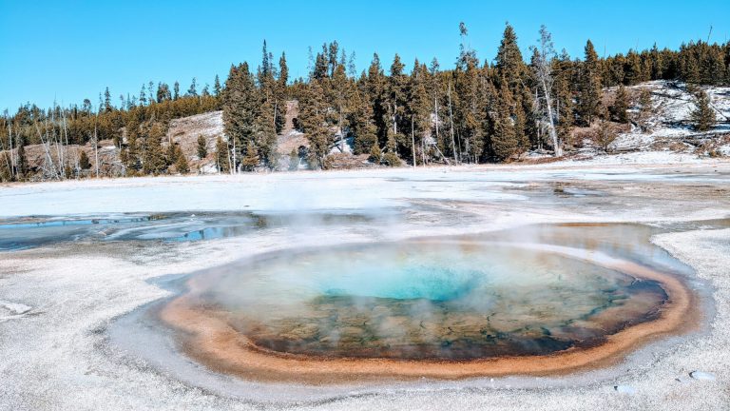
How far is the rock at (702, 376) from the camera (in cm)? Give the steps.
Endpoints: (689, 374), (715, 377)
Physical size ≈ 22.6 cm
Apparent size = √((715 − 689)² + (377 − 374)²) = 26 px
Focal length ≈ 480 px
Distance = focal length × physical size / apparent size = 480 × 22.6 / 26 = 417.2 cm
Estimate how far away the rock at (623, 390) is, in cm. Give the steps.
Endpoints: (613, 388), (635, 390)
Physical size ≈ 17.4 cm
Apparent size = √((635 − 613)² + (390 − 388)²) = 22 px
Distance = focal length × physical size / apparent size = 480 × 17.4 / 22 = 379.6 cm
